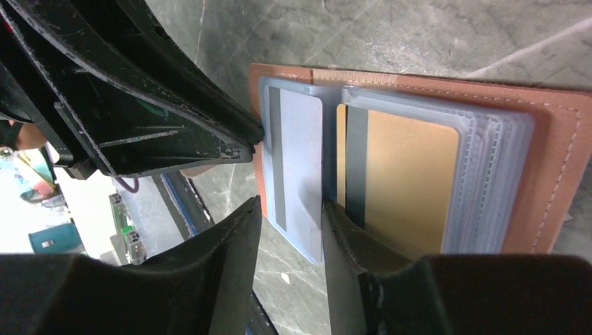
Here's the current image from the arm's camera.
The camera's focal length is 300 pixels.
distance from the gold-tan card near (412,181) to pixel (317,37)? Roughly is fine.
Approx. 3 inches.
depth from camera for pixel (170,232)
Roughly is fine.
Approx. 18 inches.
Find the distance between the gold-tan card near (412,181) and the camera. Roughly is fine.
Approx. 4 inches.
Relative to the camera, is pixel (273,269) farther off than pixel (317,37)? (Y/N)
Y.
Less than 3.1 inches from the camera: is that where pixel (163,128) is? (Y/N)
N.
Along the viewing direction, how far away is the grey-white card near (300,153)? Roughly is fine.
Approx. 6 inches.
please estimate depth for pixel (573,199)
Roughly is fine.
Approx. 3 inches.
What's the depth to pixel (19,200)? Roughly is fine.
Approx. 97 inches.
